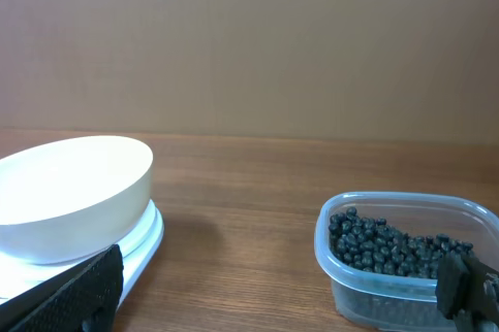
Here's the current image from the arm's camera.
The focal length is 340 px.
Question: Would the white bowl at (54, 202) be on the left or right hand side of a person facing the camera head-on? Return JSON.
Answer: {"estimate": "right"}

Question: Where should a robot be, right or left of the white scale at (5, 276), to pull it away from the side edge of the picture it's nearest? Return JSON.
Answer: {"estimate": "right"}

